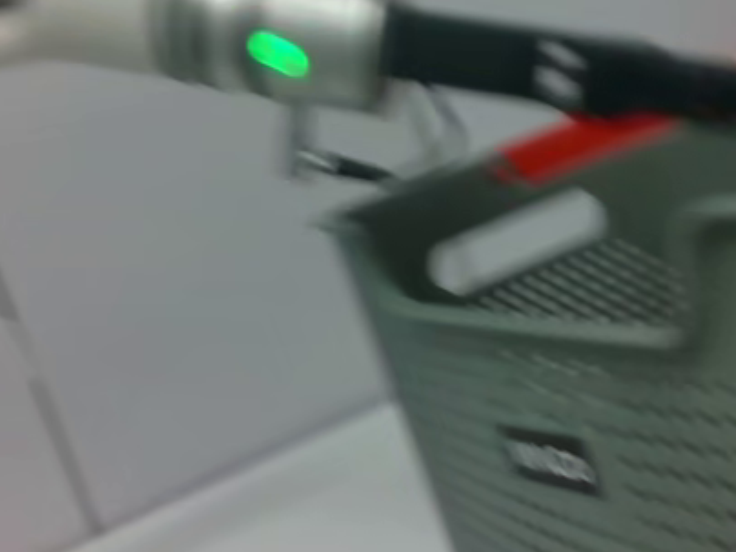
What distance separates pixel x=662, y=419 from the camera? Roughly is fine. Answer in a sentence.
The estimated depth of pixel x=662, y=419 from the camera is 0.33 m.
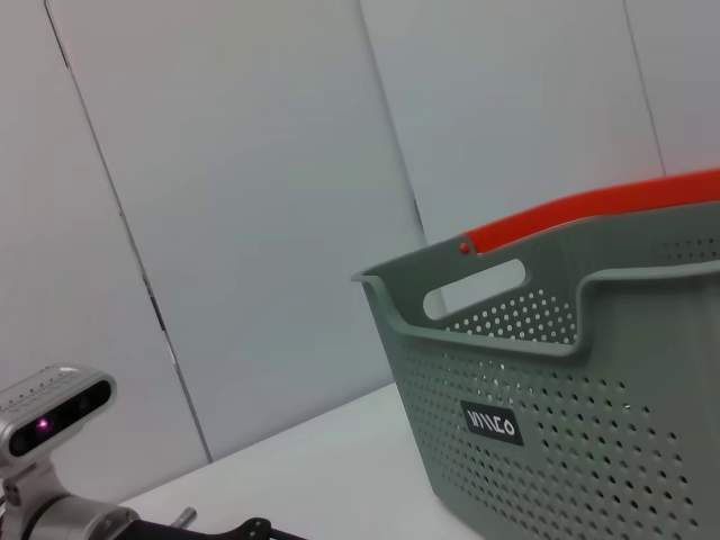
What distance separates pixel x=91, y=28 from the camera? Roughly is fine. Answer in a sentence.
The estimated depth of pixel x=91, y=28 from the camera is 0.80 m.
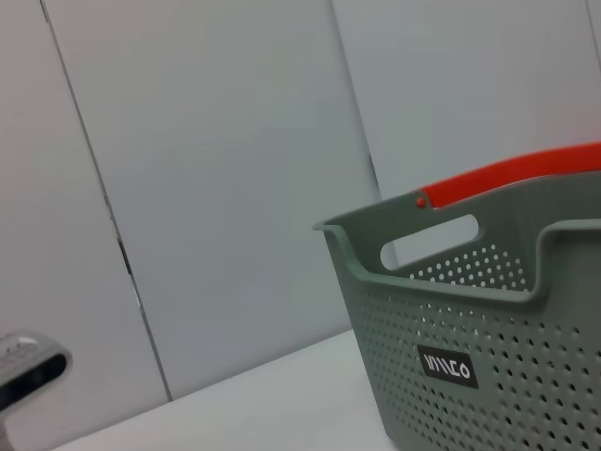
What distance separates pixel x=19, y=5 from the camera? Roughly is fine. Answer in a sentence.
The estimated depth of pixel x=19, y=5 from the camera is 0.80 m.
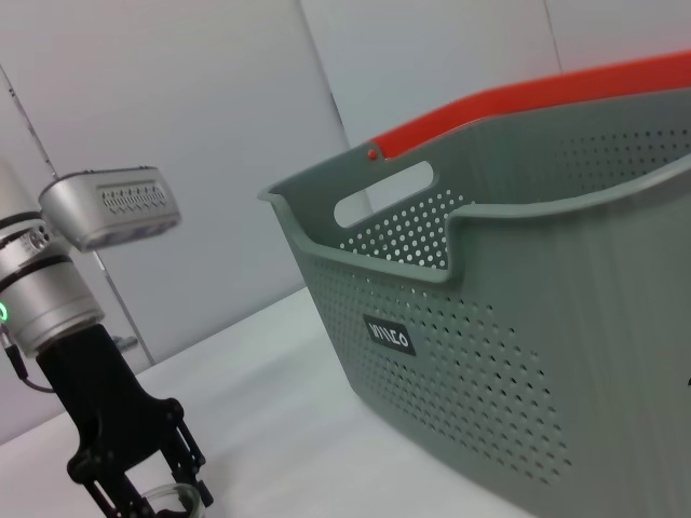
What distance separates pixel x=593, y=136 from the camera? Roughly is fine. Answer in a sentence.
The estimated depth of pixel x=593, y=136 from the camera is 0.54 m.
